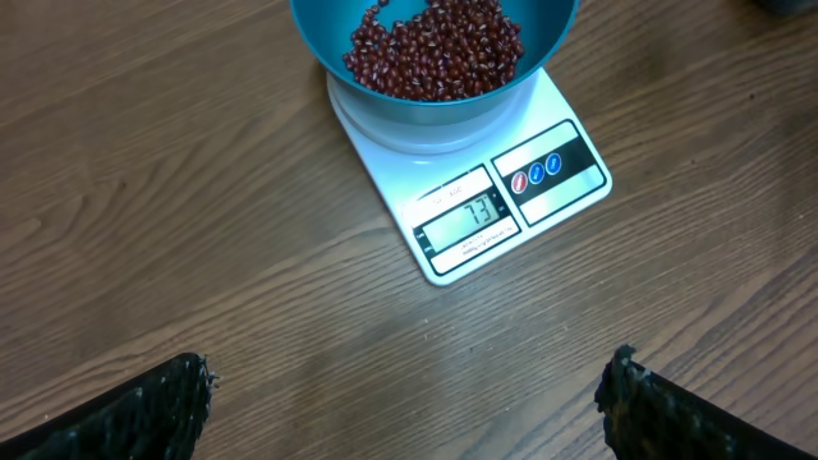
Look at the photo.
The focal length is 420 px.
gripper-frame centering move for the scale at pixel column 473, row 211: Right: 4.4 centimeters / down: 4.4 centimeters.
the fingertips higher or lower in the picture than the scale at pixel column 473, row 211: Lower.
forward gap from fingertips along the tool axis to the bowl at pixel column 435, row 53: 24.0 centimeters.
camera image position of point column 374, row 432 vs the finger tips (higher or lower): Lower.
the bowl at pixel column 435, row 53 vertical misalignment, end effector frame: Up: 5.7 centimeters.
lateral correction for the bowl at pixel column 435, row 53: Right.
